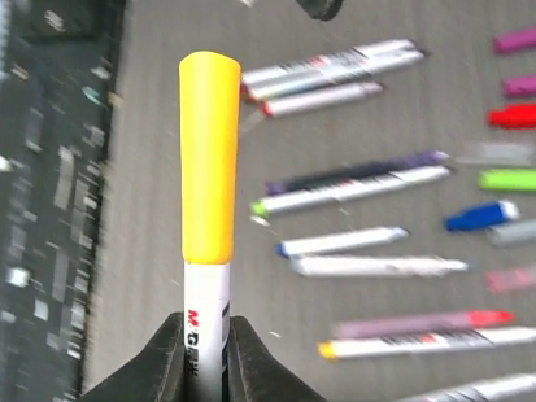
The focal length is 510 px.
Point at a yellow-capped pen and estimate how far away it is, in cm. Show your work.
Position in the image: (209, 74)
Edges: (210, 52), (210, 263)
Size in the image = 263 - 52 = 211 px
Actual size ~ 4.1 cm
Depth = focal length * actual size / size in the image = 510 * 4.1 / 211 = 9.9 cm
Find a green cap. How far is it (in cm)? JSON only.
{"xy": [523, 180], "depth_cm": 31.6}
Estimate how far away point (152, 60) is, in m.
0.409
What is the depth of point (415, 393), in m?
0.307
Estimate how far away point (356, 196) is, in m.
0.345
